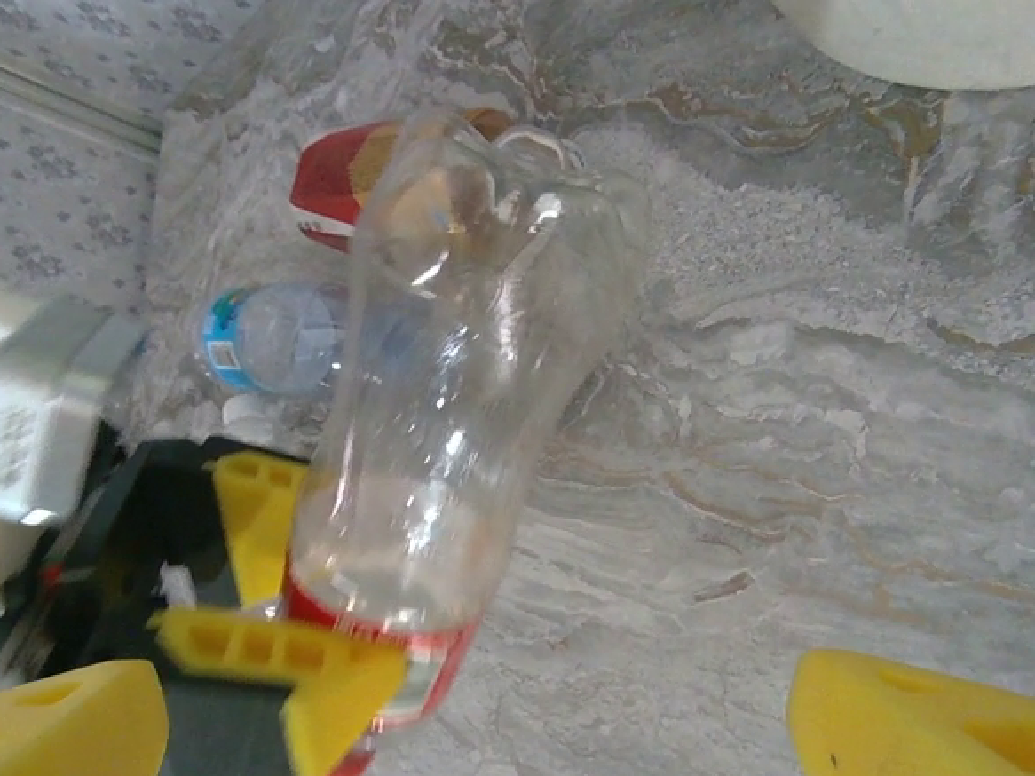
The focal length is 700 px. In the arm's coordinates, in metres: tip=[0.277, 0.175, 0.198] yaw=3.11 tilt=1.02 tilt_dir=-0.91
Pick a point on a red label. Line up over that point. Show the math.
Red label: pixel (437, 656)
Spot straight below the gripper: (893, 643)
Gap right in the picture ~ -0.080 m
Gap up in the picture ~ -0.001 m
Picture right, in the arm's axes = (cos(yaw), sin(yaw)) = (cos(3.11), sin(3.11)) = (-1.000, 0.032)
Picture up, in the arm's axes = (-sin(yaw), cos(yaw)) = (-0.032, -1.000)
Move = gap right * picture right + gap up * picture up = -0.080 * (-1.000, 0.032) + (-0.001) * (-0.032, -1.000) = (0.080, -0.002) m
Goal = tip + move = (0.277, 0.175) + (0.080, -0.002) = (0.357, 0.173) m
Length of the move = sqrt(0.080**2 + (-0.002)**2) = 0.080 m
Already lined up (within 0.02 m)? 0.080 >= 0.02, so no
